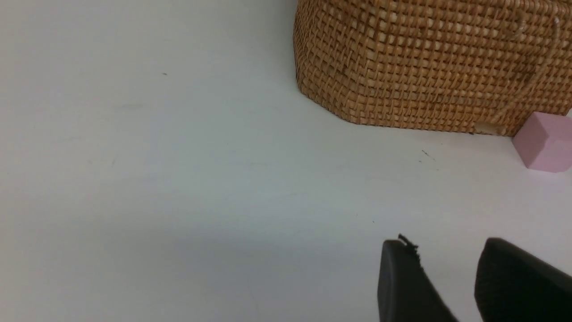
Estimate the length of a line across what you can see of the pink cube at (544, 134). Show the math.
Real size ≈ 4.7 cm
Endpoints: (539, 170), (548, 114)
Apparent size = sqrt((548 - 539)^2 + (170 - 114)^2) = 57 px
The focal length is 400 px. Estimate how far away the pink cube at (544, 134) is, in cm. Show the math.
Distance = focal length * real size / apparent size = 400 * 4.7 / 57 = 33.0 cm
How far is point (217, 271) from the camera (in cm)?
22.1
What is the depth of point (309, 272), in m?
0.23
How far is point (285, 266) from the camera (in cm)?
23.1
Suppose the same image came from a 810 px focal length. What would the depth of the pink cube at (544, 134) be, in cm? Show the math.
Distance = focal length * real size / apparent size = 810 * 4.7 / 57 = 66.8 cm
